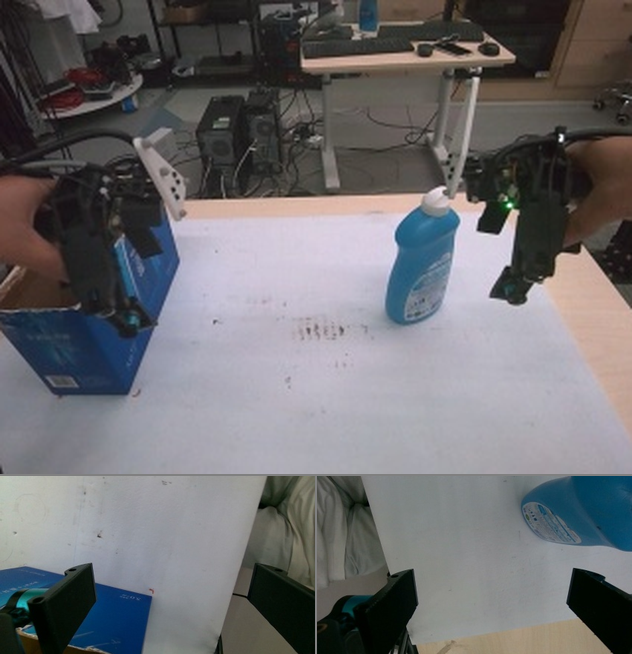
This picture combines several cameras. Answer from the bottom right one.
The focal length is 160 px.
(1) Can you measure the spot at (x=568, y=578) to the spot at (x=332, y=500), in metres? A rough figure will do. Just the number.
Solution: 0.50
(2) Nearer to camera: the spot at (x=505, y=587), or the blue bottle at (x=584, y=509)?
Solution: blue bottle at (x=584, y=509)
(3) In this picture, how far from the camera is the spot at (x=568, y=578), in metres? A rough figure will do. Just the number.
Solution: 0.29
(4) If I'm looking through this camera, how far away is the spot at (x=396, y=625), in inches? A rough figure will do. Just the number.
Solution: 3
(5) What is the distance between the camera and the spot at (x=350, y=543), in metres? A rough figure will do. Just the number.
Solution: 0.37
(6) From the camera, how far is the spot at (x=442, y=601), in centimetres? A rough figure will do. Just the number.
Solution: 30
